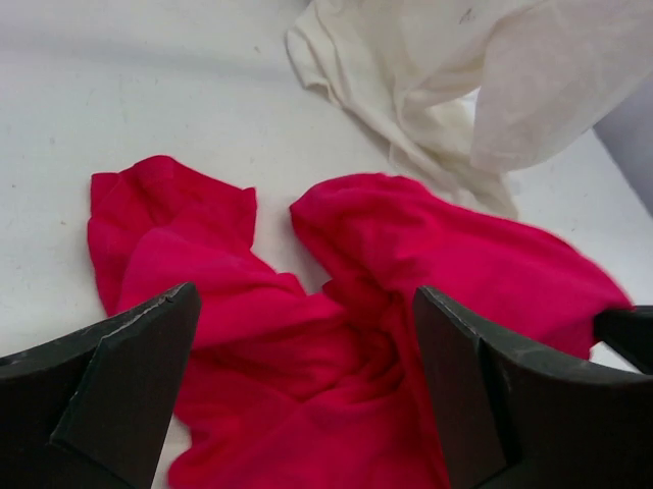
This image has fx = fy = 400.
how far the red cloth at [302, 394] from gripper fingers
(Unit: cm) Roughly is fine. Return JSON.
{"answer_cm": 15}
